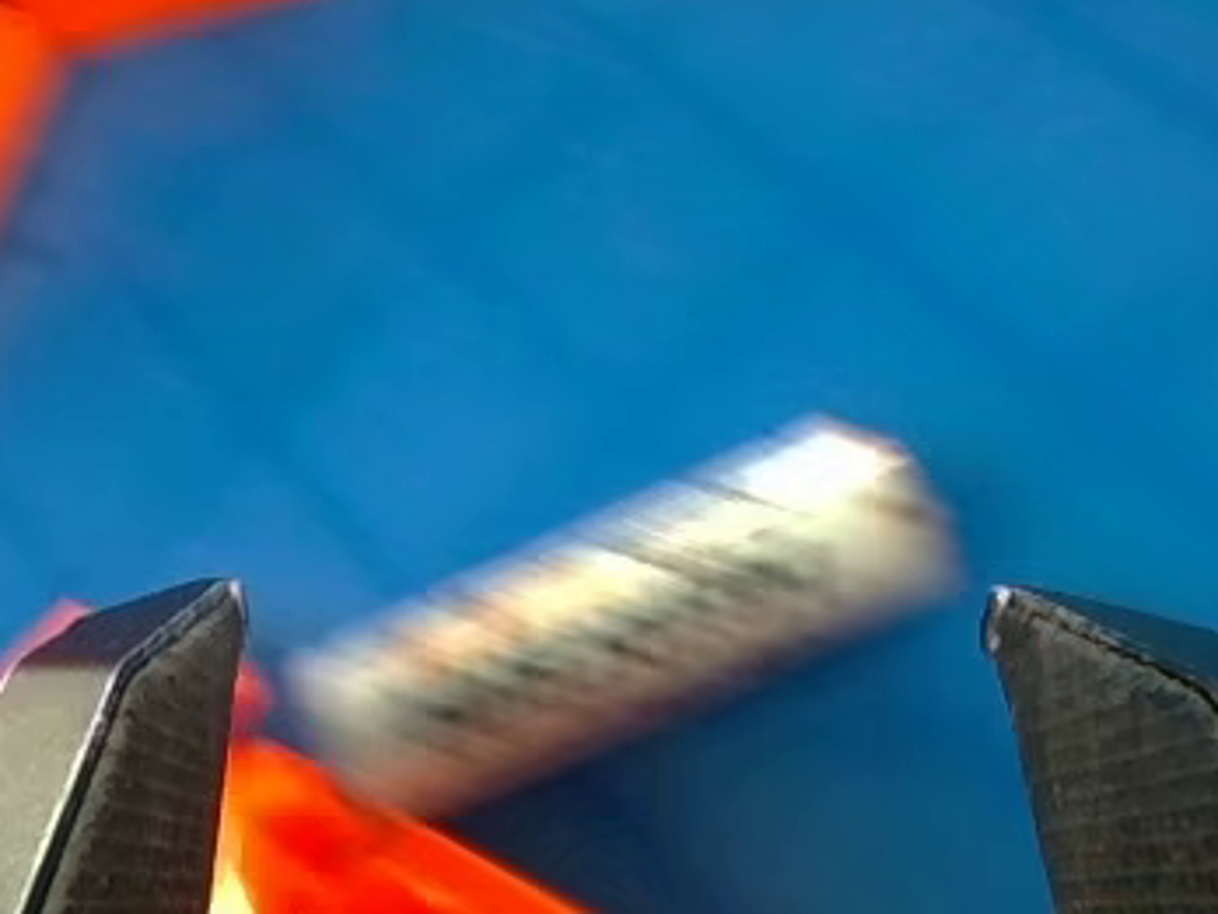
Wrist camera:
### What's the biggest dimension of the small silver-grey cylindrical battery @ (803,537), in mm? No need to be exact.
58 mm

### What's the distance to the small silver-grey cylindrical battery @ (803,537) from the camera position, in mm? No need to be exact.
114 mm

